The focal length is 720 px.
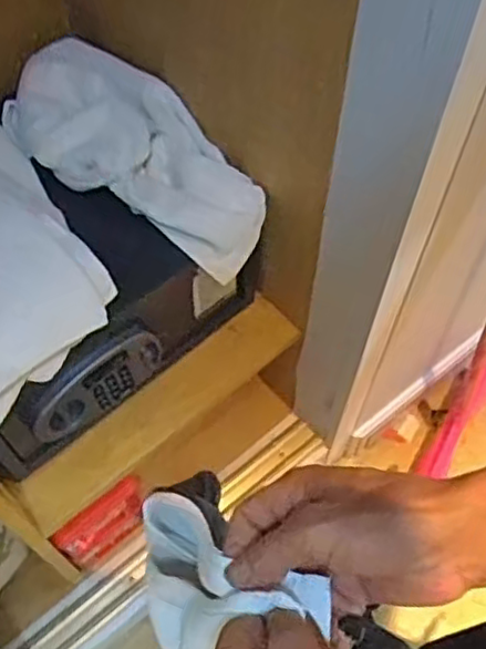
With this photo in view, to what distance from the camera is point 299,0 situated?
2.373ft

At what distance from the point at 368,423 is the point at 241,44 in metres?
0.676

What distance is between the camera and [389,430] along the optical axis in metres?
1.322

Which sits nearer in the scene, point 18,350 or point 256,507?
point 256,507

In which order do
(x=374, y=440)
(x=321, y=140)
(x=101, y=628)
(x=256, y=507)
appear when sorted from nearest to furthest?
(x=256, y=507), (x=321, y=140), (x=101, y=628), (x=374, y=440)

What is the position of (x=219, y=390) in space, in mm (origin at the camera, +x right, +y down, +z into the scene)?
(-34, 96, 1027)

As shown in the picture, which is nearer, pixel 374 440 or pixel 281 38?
pixel 281 38

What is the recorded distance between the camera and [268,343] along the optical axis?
104.0 centimetres

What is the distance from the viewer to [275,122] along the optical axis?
847 mm

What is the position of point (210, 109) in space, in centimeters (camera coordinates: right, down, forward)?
(-3.9, -24.2, 86.1)

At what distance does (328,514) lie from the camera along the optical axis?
31.9 cm

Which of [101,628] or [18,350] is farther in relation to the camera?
[101,628]

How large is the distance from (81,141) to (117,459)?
40.3 cm

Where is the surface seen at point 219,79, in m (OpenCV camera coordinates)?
(-0.027, -0.261, 0.819)

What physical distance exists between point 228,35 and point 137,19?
126mm

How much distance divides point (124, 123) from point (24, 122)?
0.121 meters

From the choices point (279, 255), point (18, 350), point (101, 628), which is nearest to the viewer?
point (18, 350)

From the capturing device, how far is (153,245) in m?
0.912

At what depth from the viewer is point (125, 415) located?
96.8 centimetres

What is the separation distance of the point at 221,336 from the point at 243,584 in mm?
688

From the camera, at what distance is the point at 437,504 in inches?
12.38

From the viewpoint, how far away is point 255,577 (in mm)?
338

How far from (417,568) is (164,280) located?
26.38 inches
